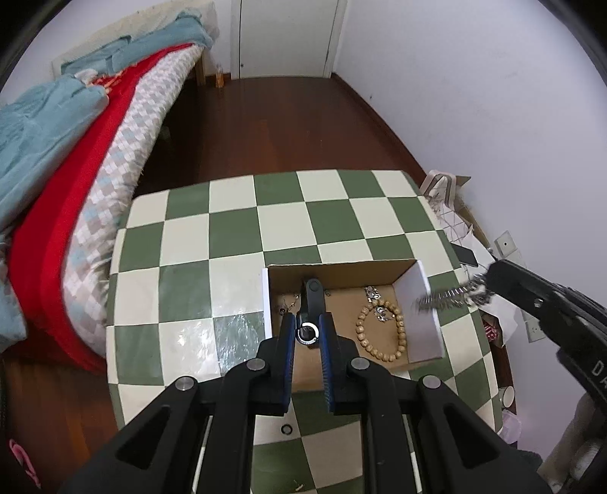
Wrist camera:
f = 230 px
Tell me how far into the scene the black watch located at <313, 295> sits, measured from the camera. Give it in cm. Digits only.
23.4

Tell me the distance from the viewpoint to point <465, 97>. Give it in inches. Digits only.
25.2

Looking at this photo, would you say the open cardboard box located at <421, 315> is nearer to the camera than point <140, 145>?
yes

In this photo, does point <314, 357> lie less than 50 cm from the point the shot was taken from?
yes

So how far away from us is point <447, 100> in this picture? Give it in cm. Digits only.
74.7

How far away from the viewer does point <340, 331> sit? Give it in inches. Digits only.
10.7

